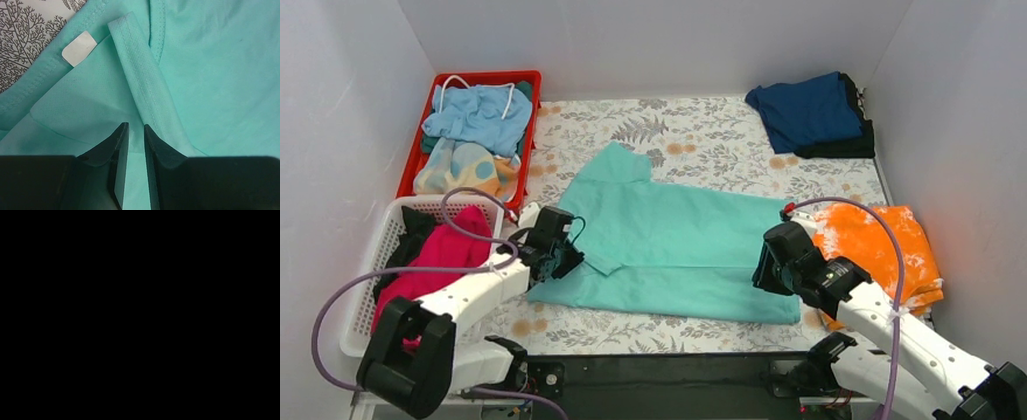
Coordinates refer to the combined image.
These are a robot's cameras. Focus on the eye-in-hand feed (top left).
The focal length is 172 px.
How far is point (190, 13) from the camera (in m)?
0.16
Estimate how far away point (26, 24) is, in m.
0.12
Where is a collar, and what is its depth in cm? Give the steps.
Position in the image: (140, 83)
Endpoints: (134, 100), (166, 84)
Apparent span = √((166 - 134)² + (100 - 84)²) = 36 px
True span ≈ 3.1 cm
Distance from the camera = focal length · true span / apparent span = 172 · 3.1 / 36 = 14.8 cm
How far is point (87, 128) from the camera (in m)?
0.15
